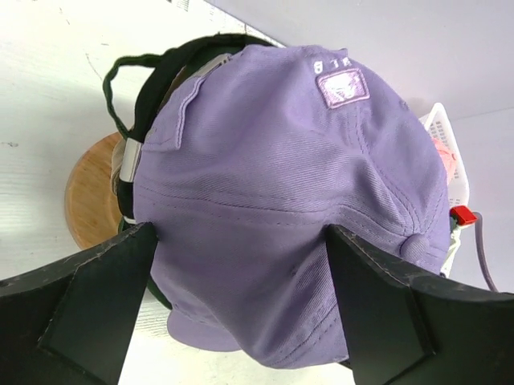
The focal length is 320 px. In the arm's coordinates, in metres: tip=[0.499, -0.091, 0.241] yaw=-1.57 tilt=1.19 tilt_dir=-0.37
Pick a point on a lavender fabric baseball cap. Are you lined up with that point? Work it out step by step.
Lavender fabric baseball cap: pixel (275, 146)
Where the gripper would land if lowered straight down: (239, 230)
Gap right in the picture ~ -0.012 m, ignoring height (the point only appears right of the landing spot because of the viewpoint)
Gap up in the picture ~ 0.031 m
Picture right, in the arm's axes = (cos(yaw), sin(yaw)) = (cos(-1.57), sin(-1.57)) = (0.001, -1.000)
Picture up, in the arm's axes = (-sin(yaw), cos(yaw)) = (1.000, 0.001)
Move = gap right * picture right + gap up * picture up = -0.012 * (0.001, -1.000) + 0.031 * (1.000, 0.001) = (0.031, 0.012) m
Target = tip + move = (0.499, -0.091) + (0.031, 0.012) = (0.530, -0.079) m
Distance to move = sqrt(0.031**2 + 0.012**2) = 0.033 m
Lined up (within 0.02 m)? 0.033 >= 0.02, so no
